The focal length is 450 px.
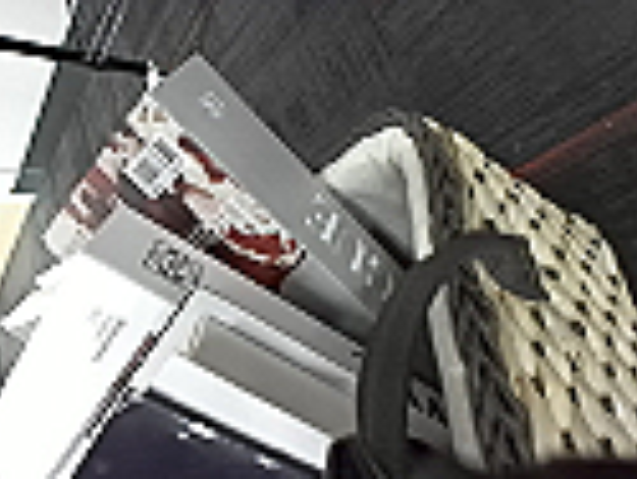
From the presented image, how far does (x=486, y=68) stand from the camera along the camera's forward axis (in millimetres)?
351

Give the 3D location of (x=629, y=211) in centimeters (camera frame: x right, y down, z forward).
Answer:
(19.9, -1.8, 29.1)

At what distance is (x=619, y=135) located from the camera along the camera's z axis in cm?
29.3

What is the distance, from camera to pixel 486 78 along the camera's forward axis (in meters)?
0.352

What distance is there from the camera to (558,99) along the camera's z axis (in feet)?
1.042

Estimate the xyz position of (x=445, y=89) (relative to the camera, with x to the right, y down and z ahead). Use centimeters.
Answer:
(10.6, -12.6, 37.6)

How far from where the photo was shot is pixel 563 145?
316 millimetres

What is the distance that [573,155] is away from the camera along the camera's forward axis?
31.2 centimetres

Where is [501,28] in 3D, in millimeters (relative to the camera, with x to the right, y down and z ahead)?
(139, -160, 342)

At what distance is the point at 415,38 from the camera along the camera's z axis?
0.395 meters

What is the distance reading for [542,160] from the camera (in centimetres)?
32.5

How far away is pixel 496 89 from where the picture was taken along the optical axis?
0.347 metres
